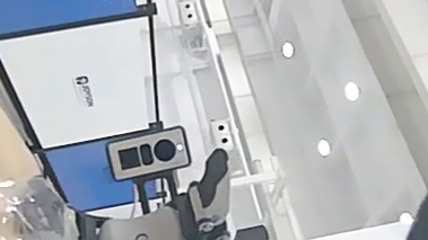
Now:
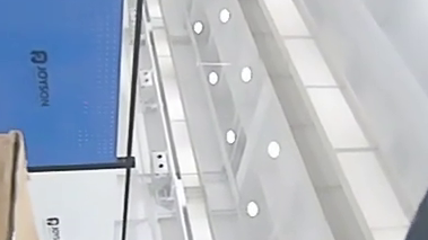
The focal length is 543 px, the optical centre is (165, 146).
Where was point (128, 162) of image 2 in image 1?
[149, 10]
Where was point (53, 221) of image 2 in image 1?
[83, 80]
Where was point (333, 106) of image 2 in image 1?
out of view
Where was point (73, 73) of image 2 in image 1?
out of view
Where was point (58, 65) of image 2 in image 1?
out of view
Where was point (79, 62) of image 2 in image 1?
out of view
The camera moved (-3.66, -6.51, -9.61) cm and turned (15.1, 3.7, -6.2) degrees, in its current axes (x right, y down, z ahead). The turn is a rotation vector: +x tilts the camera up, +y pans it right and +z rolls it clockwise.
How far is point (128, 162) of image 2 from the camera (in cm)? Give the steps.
In image 1: (149, 10)
Lens distortion: small
Without the rotation = (149, 10) rotated by (-15.1, -3.7, 6.2) degrees = (121, 153)
Parallax in y = 153 - 162 = -9 px, too small to triangulate
Depth ≈ 343.6 cm
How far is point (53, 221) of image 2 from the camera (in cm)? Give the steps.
In image 1: (83, 80)
Lens distortion: small
Without the rotation = (83, 80) rotated by (-15.1, -3.7, 6.2) degrees = (46, 213)
Parallax in y = 213 - 221 = -8 px, too small to triangulate
Depth ≈ 376.1 cm
